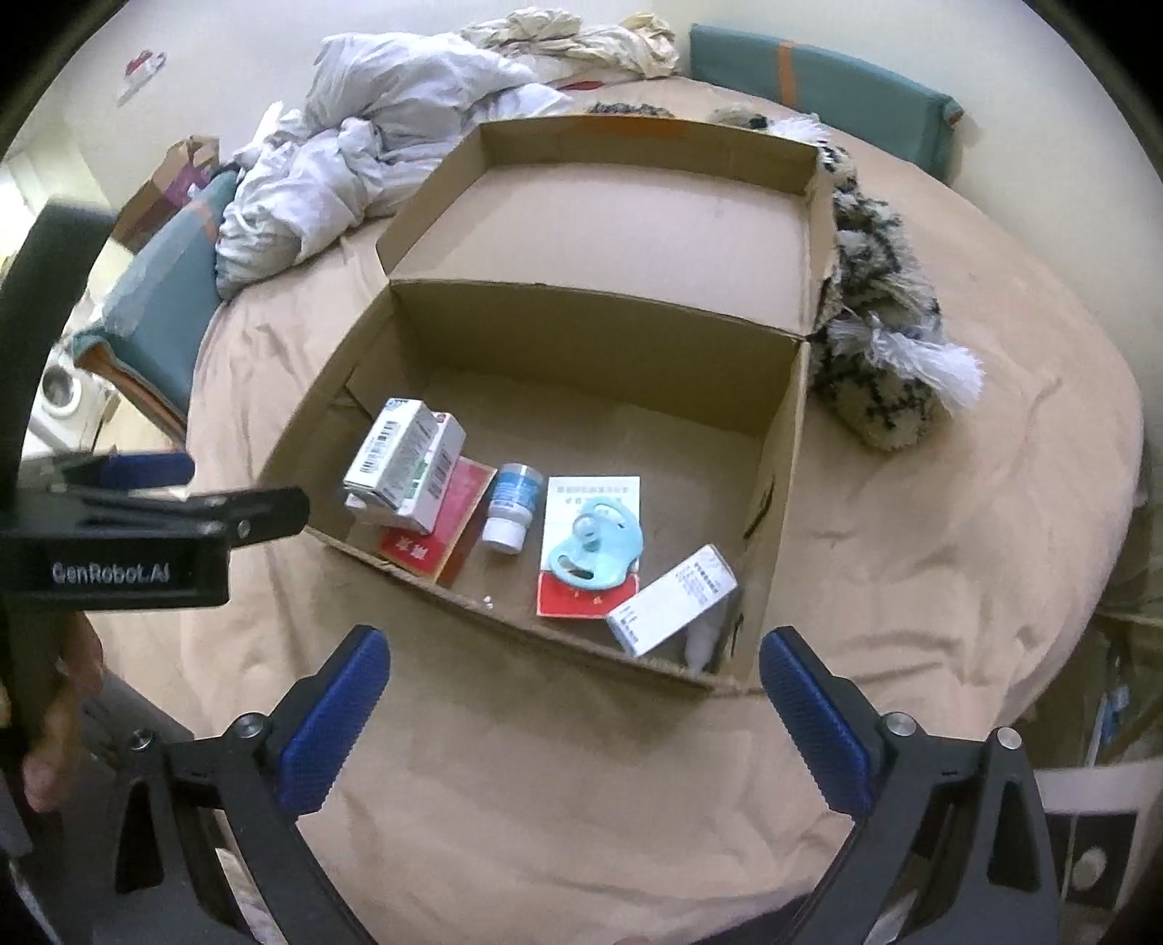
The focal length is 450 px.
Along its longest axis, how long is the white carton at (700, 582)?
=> 0.060 metres
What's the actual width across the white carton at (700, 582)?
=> 0.024 metres
